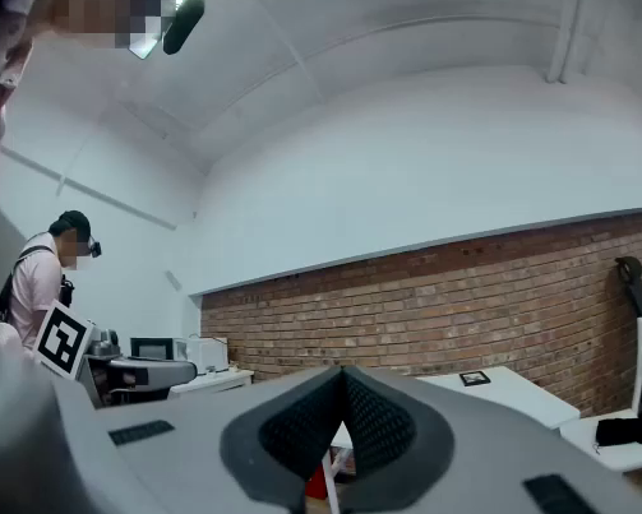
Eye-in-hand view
> Say the depth of the point at (x=209, y=353). Reply in plain English.
The depth is 117.3 cm.
> What's the camera depth reading for the point at (x=484, y=194)? Reply in plain English.
77.2 cm from the camera.
> Which is nearer to the camera, would you say: the point at (x=523, y=263) or the point at (x=258, y=285)? Reply in plain English.
The point at (x=523, y=263) is closest.
> When you look at this photo, can you tell me which of the two, the point at (x=426, y=297) or the point at (x=189, y=329), is positioned farther away from the camera that took it? Reply in plain English.
It's the point at (x=189, y=329).
> Depth to the point at (x=360, y=361), please. Reply in plain English.
Around 95.5 cm.
> how far is it the point at (x=258, y=285) to the point at (x=484, y=194)
Reply in plain English.
My estimate is 160.5 cm.
